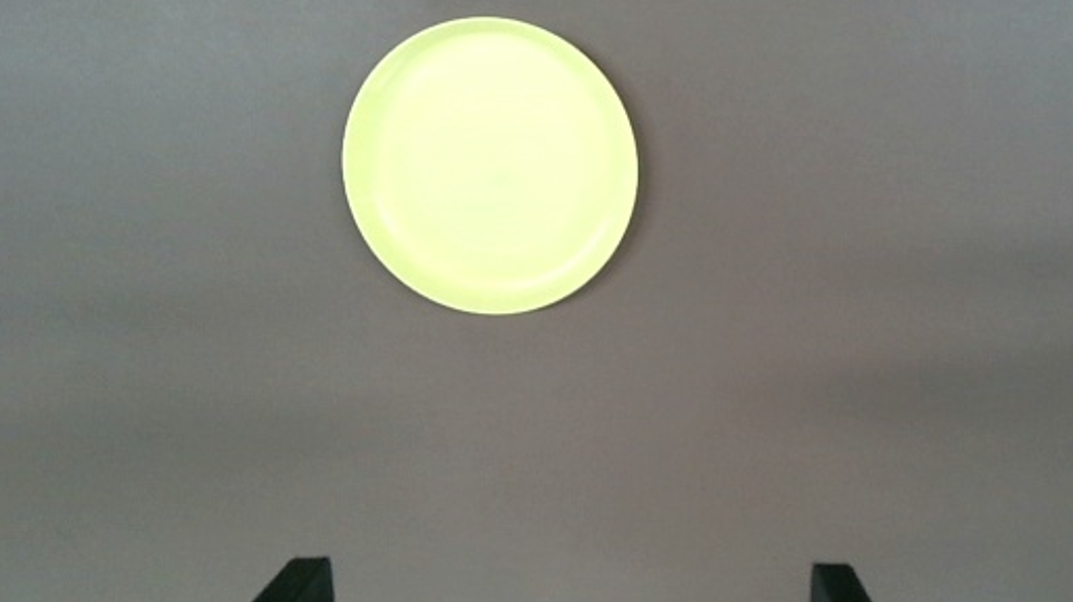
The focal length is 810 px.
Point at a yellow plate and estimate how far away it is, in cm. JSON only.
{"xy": [488, 151], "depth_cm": 51.3}
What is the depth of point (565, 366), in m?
0.548
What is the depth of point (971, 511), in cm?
56.7
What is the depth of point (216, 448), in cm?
56.6
